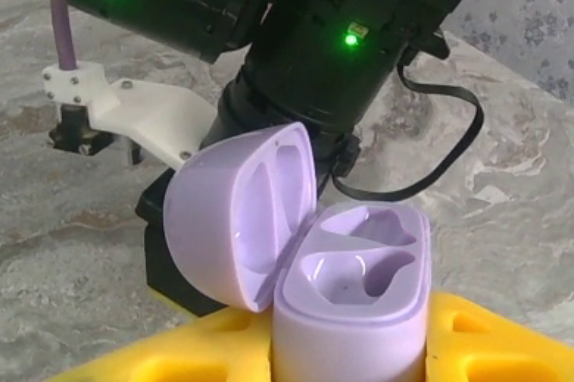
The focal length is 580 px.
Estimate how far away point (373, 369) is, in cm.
6.8
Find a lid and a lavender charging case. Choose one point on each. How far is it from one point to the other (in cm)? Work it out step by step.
Lid: at (239, 204), depth: about 7.2 cm
Lavender charging case: at (340, 274), depth: about 8.2 cm
Offset across the image: about 1.7 cm
Depth offset = 8.2 - 7.2 = 1.0 cm
Total distance = sqrt(offset across the image^2 + depth offset^2) = sqrt(1.7^2 + 1.0^2) = 2.0 cm
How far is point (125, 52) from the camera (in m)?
0.480
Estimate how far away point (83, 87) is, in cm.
25.0
